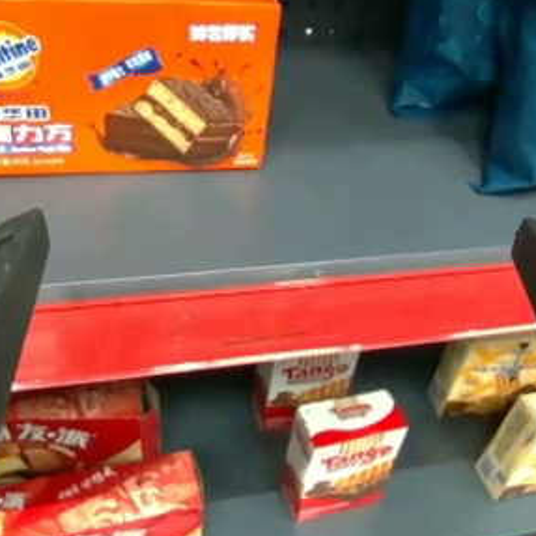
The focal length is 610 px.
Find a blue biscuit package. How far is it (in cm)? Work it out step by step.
Pixel: (445, 64)
Endpoints: (408, 15), (493, 15)
Span in pixels = 493 − 408 = 85 px
Physical span ≈ 6.3 cm
Depth = focal length × physical span ÷ span in pixels = 610 × 6.3 ÷ 85 = 45.2 cm
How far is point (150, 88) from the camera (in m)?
0.342
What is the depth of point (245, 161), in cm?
38.3
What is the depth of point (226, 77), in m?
0.350
